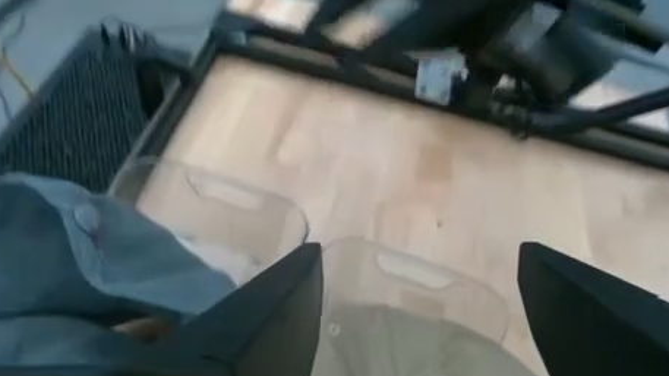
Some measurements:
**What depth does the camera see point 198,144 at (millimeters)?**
Its depth is about 579 mm.

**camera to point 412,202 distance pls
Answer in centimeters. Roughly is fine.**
Somewhere near 58 cm.

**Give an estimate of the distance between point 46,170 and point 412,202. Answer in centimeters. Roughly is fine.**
Looks like 64 cm.

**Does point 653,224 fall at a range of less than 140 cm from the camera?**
yep

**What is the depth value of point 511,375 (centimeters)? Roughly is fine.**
Looks like 30 cm.

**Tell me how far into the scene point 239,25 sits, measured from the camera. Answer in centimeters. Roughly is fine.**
It's about 69 cm away.

